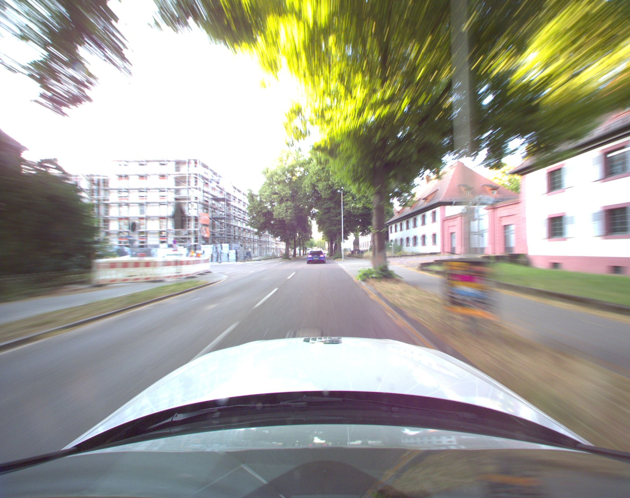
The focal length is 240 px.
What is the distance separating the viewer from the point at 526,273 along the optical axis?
10.9 m

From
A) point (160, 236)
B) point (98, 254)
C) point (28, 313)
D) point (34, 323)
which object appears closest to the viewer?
point (34, 323)

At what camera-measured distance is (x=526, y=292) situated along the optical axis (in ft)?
22.5

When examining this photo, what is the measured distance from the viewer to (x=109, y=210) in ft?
114

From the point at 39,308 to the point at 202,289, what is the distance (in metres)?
4.16

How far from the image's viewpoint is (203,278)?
1289 centimetres

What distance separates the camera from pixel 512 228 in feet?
64.9

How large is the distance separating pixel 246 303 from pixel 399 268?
11.8 m

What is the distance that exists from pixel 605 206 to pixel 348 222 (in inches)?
907

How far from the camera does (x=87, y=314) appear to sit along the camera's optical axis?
5470 mm

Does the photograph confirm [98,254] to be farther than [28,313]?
Yes

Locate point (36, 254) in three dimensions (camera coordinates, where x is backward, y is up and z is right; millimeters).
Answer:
(-9031, -262, -10841)

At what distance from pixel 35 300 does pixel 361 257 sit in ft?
106

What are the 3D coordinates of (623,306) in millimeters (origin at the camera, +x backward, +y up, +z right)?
(-4694, -1146, 6061)

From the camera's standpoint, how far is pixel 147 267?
11.0 meters

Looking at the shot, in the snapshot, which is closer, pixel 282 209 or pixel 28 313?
pixel 28 313

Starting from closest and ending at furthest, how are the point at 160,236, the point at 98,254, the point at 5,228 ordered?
1. the point at 5,228
2. the point at 98,254
3. the point at 160,236

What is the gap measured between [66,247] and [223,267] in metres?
12.9

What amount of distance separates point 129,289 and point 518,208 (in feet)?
81.4

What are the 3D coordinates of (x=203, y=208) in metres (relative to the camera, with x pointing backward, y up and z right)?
(-36.78, 6.00, -18.07)

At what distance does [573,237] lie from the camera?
551 inches

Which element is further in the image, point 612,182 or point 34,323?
point 612,182

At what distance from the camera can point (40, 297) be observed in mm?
7703
